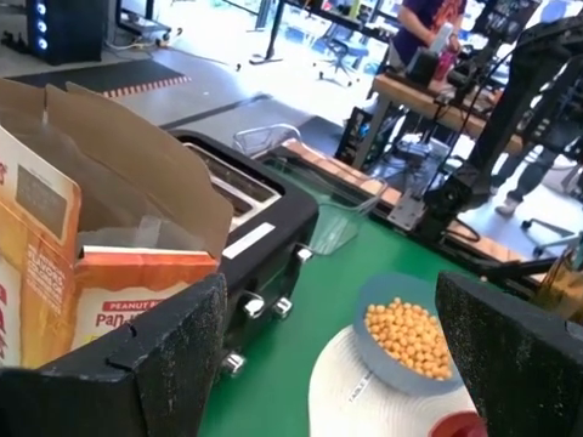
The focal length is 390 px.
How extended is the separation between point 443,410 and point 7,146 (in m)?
0.519

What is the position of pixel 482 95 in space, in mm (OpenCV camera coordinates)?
(1041, -671, 2120)

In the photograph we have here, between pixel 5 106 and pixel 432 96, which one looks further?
pixel 432 96

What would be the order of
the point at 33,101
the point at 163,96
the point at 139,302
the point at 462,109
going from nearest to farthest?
the point at 139,302 < the point at 33,101 < the point at 462,109 < the point at 163,96

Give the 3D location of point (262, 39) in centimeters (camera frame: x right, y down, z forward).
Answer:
(-32.2, -202.8, 446.3)

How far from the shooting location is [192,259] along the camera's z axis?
193mm

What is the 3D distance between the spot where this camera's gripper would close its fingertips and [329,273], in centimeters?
53.8

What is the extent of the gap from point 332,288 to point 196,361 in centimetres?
54.5

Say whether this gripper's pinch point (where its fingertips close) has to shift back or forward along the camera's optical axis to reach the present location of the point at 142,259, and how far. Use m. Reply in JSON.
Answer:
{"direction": "forward", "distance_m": 0.069}

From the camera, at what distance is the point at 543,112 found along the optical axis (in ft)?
6.572

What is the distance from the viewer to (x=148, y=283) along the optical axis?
18.1cm

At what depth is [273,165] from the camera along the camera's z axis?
86.7 cm

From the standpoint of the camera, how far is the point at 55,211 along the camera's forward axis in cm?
15.8

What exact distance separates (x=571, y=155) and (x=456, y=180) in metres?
1.614

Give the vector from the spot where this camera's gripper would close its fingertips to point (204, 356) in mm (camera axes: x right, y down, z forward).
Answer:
(-31, 10, -23)

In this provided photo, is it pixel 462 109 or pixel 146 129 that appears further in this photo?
pixel 462 109

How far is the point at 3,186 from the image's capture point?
17.4 centimetres

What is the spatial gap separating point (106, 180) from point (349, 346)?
0.396m

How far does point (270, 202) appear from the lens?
454 millimetres

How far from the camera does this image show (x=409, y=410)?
1.537 ft

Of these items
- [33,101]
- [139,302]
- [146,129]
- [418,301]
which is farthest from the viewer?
[418,301]

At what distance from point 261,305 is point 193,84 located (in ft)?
11.164

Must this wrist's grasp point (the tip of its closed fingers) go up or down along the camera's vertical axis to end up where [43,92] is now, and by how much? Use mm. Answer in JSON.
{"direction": "up", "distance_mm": 98}

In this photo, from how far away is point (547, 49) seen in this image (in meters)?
0.573

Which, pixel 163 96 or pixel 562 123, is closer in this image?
pixel 562 123

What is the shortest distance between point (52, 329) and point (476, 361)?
0.179 metres

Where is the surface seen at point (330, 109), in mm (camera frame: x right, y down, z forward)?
(380, -1042, 3779)
